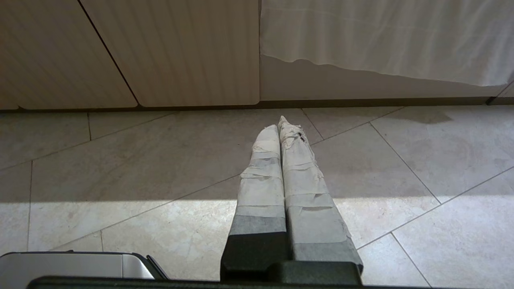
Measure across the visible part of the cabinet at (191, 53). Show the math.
Real size ≈ 42.0 cm
Endpoints: (111, 53), (258, 53)
Size in the image = 258 − 111 = 147 px
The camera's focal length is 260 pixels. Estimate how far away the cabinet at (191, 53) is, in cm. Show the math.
Depth = focal length × real size / size in the image = 260 × 42.0 / 147 = 74.3 cm
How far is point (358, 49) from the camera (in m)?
0.72
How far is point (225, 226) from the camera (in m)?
0.73
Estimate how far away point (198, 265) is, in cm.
67.0
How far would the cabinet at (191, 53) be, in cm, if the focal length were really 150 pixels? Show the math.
Depth = focal length × real size / size in the image = 150 × 42.0 / 147 = 42.9 cm
